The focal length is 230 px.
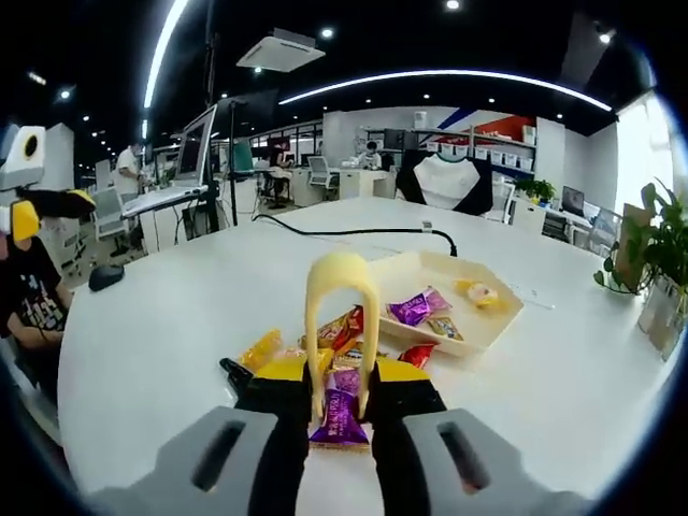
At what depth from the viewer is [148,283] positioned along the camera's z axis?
0.290m

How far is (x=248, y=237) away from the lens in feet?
1.658

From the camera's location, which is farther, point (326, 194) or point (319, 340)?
point (326, 194)

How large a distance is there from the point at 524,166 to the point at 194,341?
4922mm

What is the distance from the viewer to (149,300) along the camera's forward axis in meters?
0.248

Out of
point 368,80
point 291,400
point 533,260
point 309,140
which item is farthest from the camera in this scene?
point 309,140

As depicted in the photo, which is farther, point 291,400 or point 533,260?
point 533,260

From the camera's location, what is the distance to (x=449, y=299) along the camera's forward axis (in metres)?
0.274

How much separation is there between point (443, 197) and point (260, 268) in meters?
0.878

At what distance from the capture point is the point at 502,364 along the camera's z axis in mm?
167

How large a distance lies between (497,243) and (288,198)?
14.187 feet

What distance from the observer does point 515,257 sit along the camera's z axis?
42.0 centimetres

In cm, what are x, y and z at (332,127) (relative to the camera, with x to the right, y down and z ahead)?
(-20.6, -324.6, 503.3)

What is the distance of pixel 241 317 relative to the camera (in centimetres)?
24.2

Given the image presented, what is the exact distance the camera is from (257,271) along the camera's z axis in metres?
0.349

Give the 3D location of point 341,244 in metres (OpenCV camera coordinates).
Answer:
(0.001, -0.024, 0.465)

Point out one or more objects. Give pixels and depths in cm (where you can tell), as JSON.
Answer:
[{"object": "shallow container", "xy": [473, 333], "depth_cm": 20.8}, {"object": "white table", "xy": [151, 344]}, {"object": "red candy", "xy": [417, 354], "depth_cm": 18.4}, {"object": "yellow candy", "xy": [261, 349], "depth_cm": 18.2}, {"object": "purple candy", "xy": [341, 414]}]

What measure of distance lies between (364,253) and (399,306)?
201 mm
